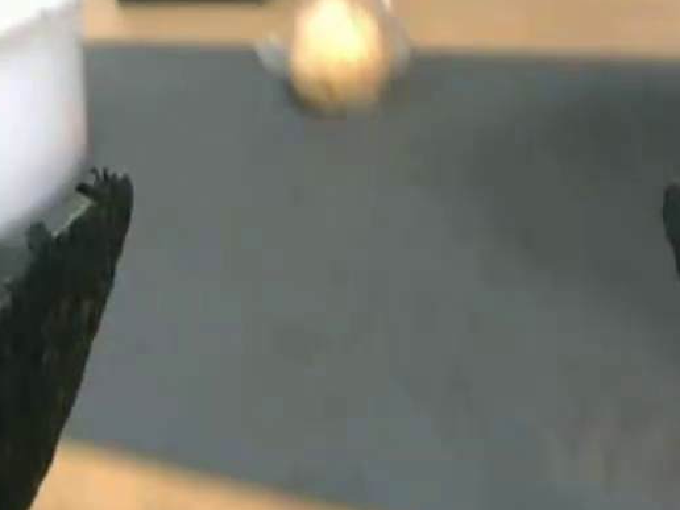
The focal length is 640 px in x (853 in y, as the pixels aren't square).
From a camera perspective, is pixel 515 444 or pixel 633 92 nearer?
pixel 515 444

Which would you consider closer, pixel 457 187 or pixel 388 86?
pixel 457 187

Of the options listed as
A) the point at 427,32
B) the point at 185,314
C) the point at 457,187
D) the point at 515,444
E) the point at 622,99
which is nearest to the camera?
the point at 515,444

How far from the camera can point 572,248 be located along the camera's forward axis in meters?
0.31

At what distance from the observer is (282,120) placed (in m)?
0.46

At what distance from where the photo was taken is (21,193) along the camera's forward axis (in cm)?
36.0

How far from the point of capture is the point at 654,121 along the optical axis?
411mm

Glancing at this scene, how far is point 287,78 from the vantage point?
0.53 meters

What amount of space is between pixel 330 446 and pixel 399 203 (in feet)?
0.48

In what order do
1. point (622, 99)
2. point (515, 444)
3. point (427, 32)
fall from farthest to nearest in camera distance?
point (427, 32)
point (622, 99)
point (515, 444)

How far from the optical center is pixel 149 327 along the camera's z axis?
29.6 cm

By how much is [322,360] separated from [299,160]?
16.0 cm

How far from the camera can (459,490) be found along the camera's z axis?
0.22m

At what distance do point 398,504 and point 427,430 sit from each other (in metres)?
0.03

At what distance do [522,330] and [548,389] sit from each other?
1.19 inches

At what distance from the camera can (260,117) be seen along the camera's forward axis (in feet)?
1.53

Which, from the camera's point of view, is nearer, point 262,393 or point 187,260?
point 262,393

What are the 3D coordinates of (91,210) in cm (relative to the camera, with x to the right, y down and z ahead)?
(-4.1, -0.6, 10.7)

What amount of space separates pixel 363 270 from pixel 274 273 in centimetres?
4.4

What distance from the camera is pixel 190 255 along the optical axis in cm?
33.8

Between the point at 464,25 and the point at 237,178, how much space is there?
299mm

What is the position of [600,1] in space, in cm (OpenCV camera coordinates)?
(26.1, -19.0, 62.6)

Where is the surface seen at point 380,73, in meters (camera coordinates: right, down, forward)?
(0.029, -0.100, 0.464)
